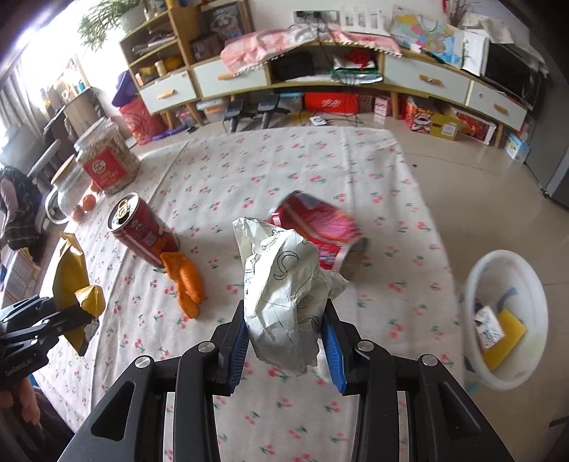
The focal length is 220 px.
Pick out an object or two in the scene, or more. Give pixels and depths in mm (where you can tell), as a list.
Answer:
- cherry-print tablecloth (249, 178): 284 mm
- white bin (505, 313)
- crumpled white paper (285, 288): 95 mm
- upright red can (142, 229): 184 mm

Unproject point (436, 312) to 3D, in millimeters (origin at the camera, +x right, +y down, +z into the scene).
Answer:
(145, 60, 168)

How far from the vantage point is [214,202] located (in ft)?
0.893

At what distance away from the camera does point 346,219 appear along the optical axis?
0.617 feet

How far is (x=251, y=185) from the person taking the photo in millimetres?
276

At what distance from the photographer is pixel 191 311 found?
0.193 metres

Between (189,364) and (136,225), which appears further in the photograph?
(136,225)

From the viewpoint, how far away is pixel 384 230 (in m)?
0.218

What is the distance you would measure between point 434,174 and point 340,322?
0.871 meters

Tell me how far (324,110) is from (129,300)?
1.156m

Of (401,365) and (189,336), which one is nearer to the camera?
(401,365)

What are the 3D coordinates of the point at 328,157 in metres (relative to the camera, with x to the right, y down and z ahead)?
(0.060, -0.131, 0.285)

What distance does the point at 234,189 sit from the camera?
27.9 centimetres

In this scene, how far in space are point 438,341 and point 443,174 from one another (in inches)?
31.89

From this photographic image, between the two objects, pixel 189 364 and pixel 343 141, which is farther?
pixel 343 141

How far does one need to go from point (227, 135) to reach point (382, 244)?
12.95 inches

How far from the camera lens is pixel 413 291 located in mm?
182

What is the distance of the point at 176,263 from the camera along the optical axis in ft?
0.692
